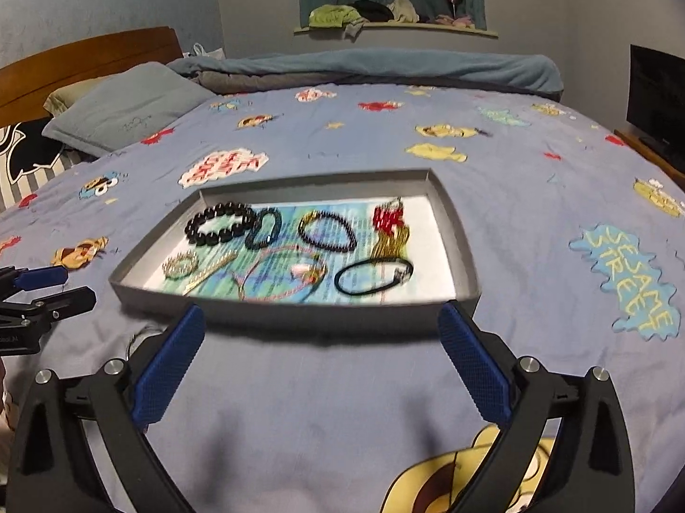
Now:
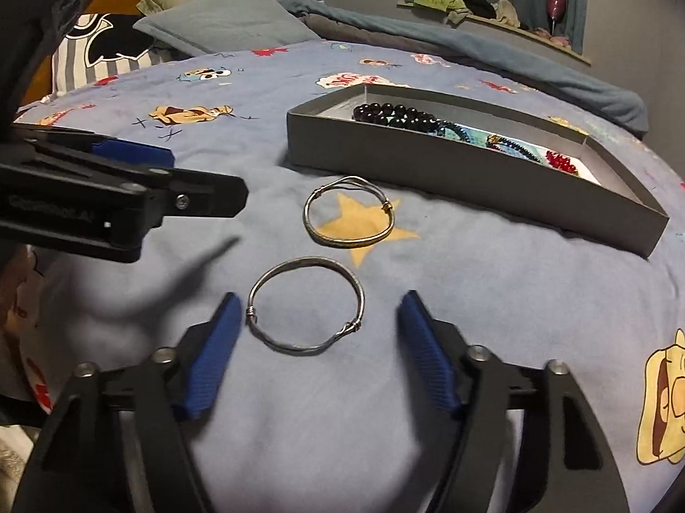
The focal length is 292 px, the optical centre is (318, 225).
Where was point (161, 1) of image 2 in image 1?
[63, 98]
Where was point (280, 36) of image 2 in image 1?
[171, 109]
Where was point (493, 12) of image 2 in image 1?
[389, 13]
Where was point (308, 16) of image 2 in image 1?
[201, 75]
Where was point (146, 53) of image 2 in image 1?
[58, 158]
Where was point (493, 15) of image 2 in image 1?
[390, 17]
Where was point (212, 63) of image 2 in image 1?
[106, 168]
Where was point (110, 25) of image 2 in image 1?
[23, 135]
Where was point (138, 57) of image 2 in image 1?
[52, 164]
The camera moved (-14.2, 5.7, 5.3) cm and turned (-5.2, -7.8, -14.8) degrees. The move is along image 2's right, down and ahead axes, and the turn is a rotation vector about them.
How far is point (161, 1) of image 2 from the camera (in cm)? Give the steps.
Match in image 1: (63, 98)
Lens distortion: too large to triangulate
Estimated depth ≈ 75.4 cm
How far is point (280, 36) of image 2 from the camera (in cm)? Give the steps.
Match in image 1: (171, 109)
Lens distortion: too large to triangulate
Estimated depth ≈ 89.9 cm
